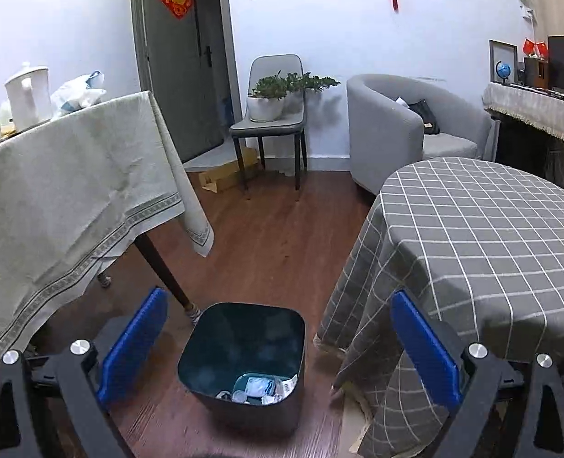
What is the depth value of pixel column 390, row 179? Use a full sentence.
Seen from the camera, pixel column 390, row 179 lies at a depth of 0.477m.

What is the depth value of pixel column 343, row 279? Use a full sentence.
Seen from the camera, pixel column 343, row 279 lies at a depth of 0.516m.

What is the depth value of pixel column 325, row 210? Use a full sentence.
Seen from the camera, pixel column 325, row 210 lies at a depth of 1.476m.

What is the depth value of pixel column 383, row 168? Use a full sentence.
Seen from the camera, pixel column 383, row 168 lies at a depth of 1.199m.

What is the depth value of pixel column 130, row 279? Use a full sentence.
Seen from the camera, pixel column 130, row 279 lies at a depth of 1.106m.

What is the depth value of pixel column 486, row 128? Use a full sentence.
Seen from the camera, pixel column 486, row 128 lies at a depth of 1.122m.

